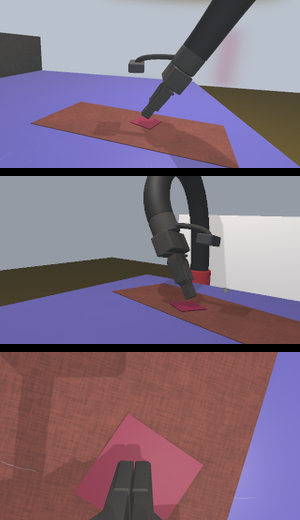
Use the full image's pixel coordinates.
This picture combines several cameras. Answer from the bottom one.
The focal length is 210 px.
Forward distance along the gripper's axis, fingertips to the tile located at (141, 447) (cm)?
To be level with the tile located at (141, 447), the gripper must still advance 2.6 cm.

